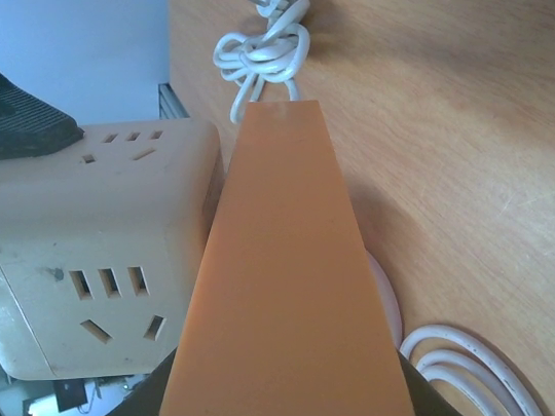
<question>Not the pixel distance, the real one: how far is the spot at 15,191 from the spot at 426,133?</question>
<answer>19.0 centimeters</answer>
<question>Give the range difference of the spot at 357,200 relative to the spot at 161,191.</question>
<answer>18.6 centimeters</answer>
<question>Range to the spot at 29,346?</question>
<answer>11.2 centimeters</answer>
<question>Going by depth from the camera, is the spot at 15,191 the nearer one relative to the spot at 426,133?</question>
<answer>yes</answer>
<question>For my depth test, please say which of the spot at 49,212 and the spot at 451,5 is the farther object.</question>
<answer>the spot at 451,5</answer>
